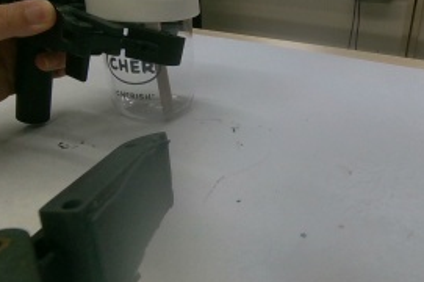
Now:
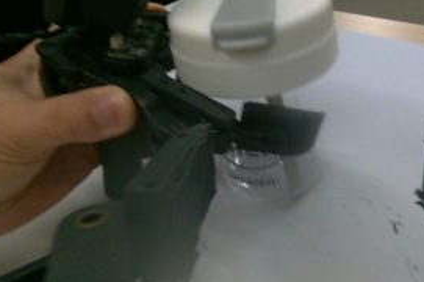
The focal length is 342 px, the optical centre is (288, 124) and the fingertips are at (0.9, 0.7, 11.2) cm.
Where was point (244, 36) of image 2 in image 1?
out of view
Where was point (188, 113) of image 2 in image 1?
[92, 22]
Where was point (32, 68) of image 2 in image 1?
out of view
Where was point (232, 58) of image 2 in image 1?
out of view
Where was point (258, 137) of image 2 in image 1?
[139, 44]
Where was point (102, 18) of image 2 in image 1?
out of view
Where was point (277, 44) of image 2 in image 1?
out of view
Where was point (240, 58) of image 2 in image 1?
out of view
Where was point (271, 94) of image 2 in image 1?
[150, 22]
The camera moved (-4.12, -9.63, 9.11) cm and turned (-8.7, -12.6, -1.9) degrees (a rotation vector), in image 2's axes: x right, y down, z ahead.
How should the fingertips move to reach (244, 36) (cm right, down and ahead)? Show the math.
Same point in image 1: out of view, so can't triangulate
Depth by eye ≈ 13.2 cm
Right of the camera = (x − centre x) × depth ÷ focal length = (244 − 288) × 13.2 ÷ 342 = -1.7 cm
Down from the camera = (y − centre y) × depth ÷ focal length = (36 − 124) × 13.2 ÷ 342 = -3.4 cm
From the fingertips = (right, down, depth) − fingertips = (-1.7, -3.4, 13.2) − (0.9, 0.7, 11.2) = (-2.6, -4.1, 2.0) cm
Is that point where the fingertips would close? no
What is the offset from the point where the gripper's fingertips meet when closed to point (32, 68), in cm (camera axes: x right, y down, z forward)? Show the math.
Same point in image 1: out of view, so can't triangulate
Depth by eye ≈ 16.6 cm
Right of the camera ≈ -12.6 cm
Down from the camera ≈ -2.8 cm
From the fingertips = (right, down, depth) − fingertips = (-12.6, -2.8, 16.6) − (0.9, 0.7, 11.2) = (-13.5, -3.5, 5.4) cm
Is that point where the fingertips would close? no
